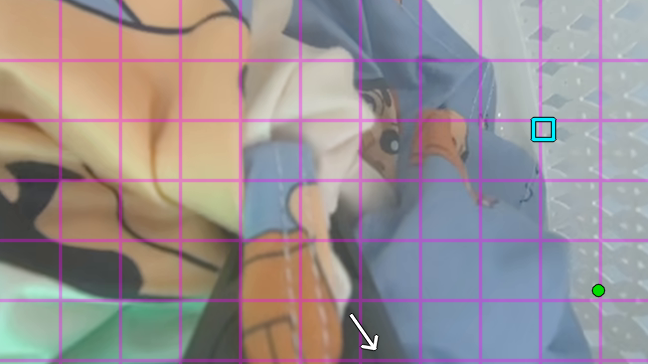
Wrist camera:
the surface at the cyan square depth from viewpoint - 169mm
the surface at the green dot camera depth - 170mm
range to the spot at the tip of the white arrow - 66mm
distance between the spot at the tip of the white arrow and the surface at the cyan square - 129mm
